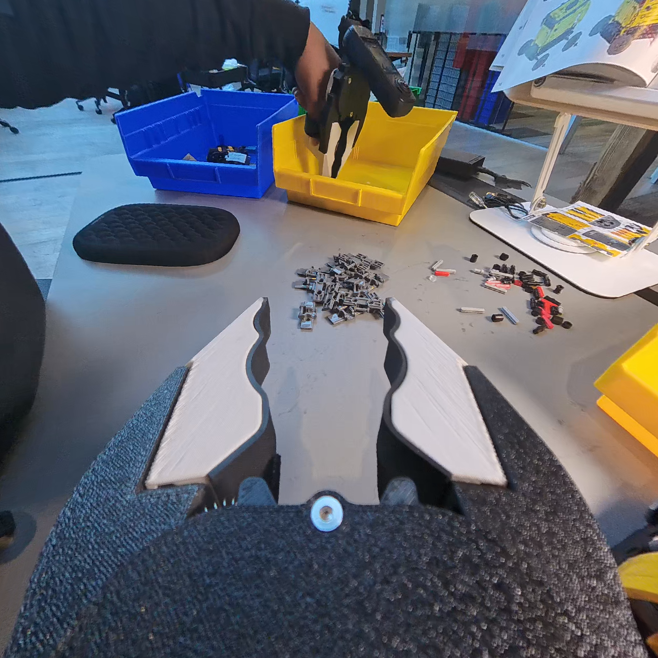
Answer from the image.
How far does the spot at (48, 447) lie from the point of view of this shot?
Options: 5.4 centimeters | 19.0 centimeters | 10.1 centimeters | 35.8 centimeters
19.0 centimeters
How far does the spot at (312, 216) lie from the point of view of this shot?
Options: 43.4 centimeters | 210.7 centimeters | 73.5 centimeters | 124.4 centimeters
43.4 centimeters
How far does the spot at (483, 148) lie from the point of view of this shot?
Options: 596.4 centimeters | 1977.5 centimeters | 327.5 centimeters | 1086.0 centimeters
327.5 centimeters
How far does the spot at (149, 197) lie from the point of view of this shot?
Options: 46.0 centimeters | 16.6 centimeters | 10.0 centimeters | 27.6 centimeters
46.0 centimeters
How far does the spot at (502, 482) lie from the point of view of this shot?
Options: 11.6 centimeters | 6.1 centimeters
6.1 centimeters
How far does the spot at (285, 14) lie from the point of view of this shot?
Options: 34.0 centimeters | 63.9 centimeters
34.0 centimeters
